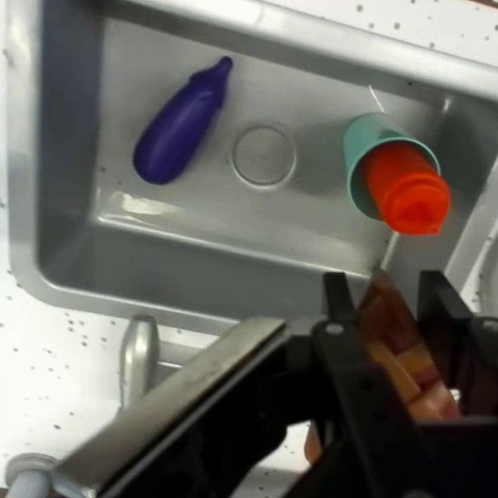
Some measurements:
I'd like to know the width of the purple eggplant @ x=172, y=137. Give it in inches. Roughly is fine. Approximately 1 in.
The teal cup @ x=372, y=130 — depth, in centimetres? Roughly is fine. Approximately 28 cm.
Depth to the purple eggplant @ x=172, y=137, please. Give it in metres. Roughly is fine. That's 0.29 m.
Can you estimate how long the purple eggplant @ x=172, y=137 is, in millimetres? I'd guess 87 mm.
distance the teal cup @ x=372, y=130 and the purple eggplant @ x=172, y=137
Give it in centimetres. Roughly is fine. I get 11 cm.
